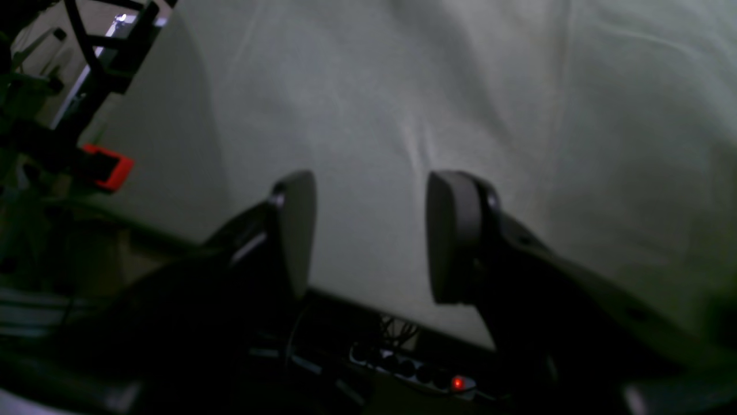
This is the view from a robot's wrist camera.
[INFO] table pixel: (402, 87)
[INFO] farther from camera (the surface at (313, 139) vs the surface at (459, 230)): surface at (313, 139)
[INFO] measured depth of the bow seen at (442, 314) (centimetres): Not in frame.
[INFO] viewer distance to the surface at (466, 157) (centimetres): 20.1
